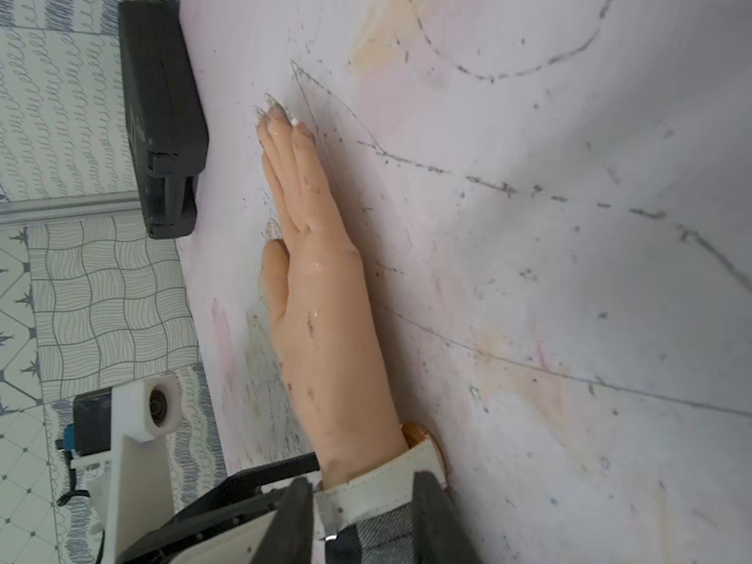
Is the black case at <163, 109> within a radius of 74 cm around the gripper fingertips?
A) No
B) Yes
B)
